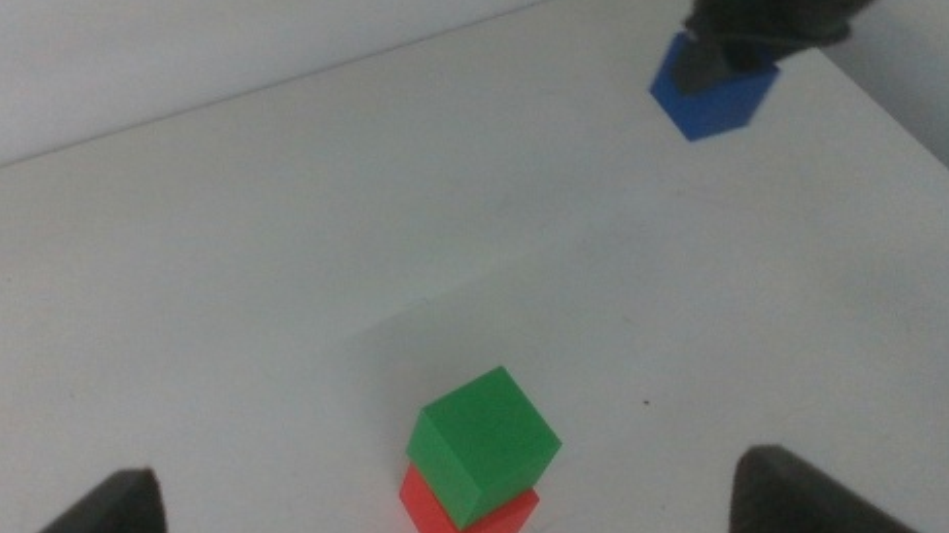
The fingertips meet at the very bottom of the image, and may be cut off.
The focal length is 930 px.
- Looking down the gripper's axis, how far ahead of the tips is the red cube?
a: 21.0 inches
b: 5.7 inches
c: 10.9 inches
- c
- Exercise: find the lateral displacement from the fingertips to the red cube. (Unit: inches)
- Right by 0.6 inches.
